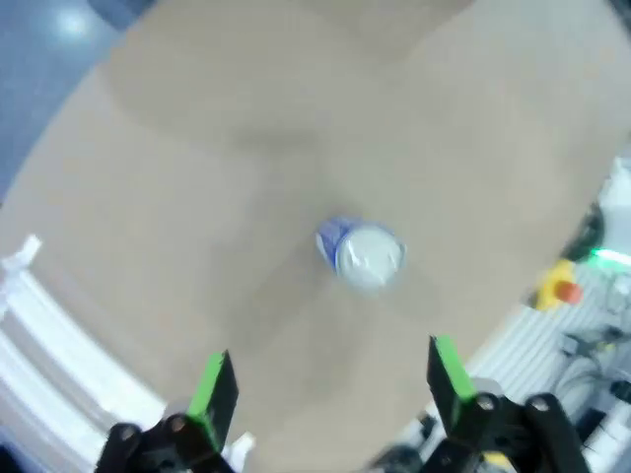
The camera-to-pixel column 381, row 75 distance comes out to 353 millimeters.
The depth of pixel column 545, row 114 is 385 millimeters.
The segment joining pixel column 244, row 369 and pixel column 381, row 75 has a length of 363 millimeters.
